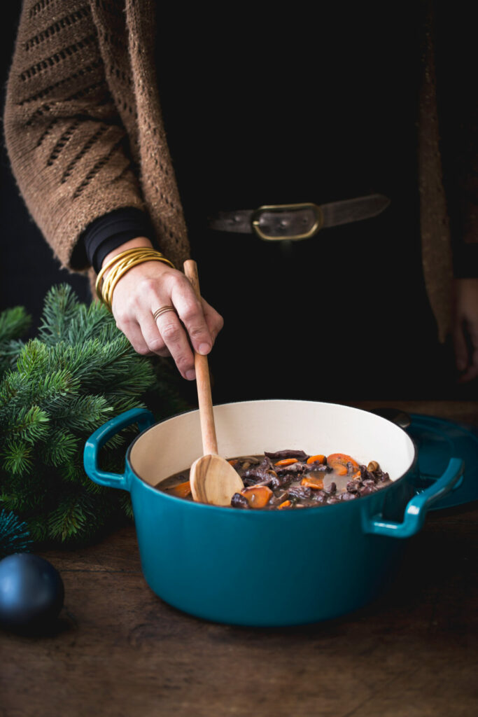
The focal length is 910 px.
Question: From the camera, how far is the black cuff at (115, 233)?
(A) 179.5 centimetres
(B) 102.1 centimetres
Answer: B

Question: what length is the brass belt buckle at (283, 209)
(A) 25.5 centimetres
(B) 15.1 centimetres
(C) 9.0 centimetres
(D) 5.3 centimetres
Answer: C

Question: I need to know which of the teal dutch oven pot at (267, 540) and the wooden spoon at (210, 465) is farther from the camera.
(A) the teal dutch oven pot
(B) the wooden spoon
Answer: B

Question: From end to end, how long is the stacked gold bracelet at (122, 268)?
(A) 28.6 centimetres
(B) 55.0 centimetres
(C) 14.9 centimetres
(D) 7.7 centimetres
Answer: D

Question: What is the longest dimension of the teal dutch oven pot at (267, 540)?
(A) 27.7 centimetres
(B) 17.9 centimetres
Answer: A

